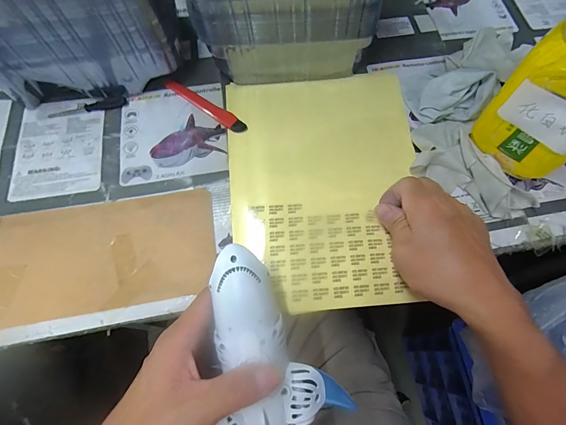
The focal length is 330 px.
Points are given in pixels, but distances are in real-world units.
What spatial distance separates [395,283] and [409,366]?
0.78 meters

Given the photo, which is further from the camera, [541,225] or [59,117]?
[59,117]

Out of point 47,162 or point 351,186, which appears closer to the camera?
point 351,186

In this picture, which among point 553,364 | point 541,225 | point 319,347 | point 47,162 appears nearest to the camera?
point 553,364

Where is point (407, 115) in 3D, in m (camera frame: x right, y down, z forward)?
(0.154, -0.119, 0.387)

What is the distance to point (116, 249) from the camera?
0.35 meters

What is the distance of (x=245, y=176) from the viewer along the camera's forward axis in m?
0.37

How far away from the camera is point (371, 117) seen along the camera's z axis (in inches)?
15.28

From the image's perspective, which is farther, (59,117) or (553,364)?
(59,117)

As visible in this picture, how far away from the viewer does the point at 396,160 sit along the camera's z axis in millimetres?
360

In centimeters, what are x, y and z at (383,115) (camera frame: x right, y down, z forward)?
(12.4, -11.8, 38.8)

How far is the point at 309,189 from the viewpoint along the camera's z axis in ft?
1.18

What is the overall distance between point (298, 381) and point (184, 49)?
0.42 m

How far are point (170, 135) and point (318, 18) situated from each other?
0.21 m

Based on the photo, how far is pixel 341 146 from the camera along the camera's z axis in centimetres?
37.8

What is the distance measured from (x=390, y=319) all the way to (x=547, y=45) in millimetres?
880

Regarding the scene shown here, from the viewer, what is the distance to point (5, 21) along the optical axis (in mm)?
320

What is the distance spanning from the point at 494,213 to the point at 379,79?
0.22 metres

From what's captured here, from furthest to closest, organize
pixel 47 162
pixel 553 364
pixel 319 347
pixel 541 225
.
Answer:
pixel 319 347 → pixel 47 162 → pixel 541 225 → pixel 553 364

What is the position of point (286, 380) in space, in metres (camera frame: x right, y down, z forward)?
(0.004, 0.130, 0.255)

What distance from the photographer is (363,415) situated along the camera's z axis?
0.42m

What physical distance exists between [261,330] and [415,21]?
46.9cm

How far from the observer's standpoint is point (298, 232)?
33.7 cm
